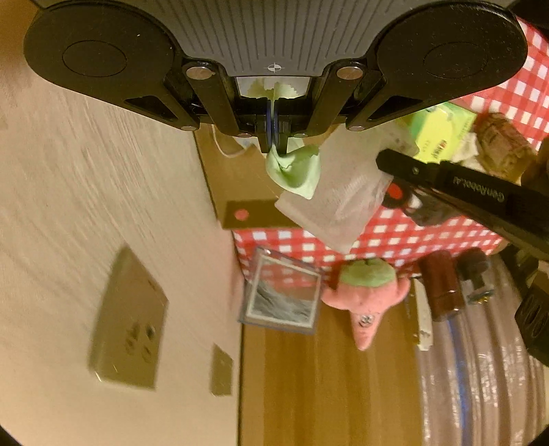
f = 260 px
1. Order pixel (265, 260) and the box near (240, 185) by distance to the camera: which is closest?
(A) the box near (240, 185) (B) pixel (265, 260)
(A)
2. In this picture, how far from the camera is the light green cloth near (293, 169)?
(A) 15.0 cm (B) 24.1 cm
(A)
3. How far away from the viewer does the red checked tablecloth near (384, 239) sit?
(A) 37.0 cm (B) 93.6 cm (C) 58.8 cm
(C)
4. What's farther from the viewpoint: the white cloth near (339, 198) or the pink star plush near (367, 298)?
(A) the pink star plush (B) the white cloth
(A)
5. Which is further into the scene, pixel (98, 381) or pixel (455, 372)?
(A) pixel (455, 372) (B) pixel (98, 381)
(A)
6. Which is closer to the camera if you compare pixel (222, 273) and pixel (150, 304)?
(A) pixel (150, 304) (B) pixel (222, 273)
(A)
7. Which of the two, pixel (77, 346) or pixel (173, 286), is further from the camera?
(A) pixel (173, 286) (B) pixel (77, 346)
(A)
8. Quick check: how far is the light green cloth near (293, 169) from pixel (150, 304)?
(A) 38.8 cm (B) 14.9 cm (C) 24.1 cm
(B)
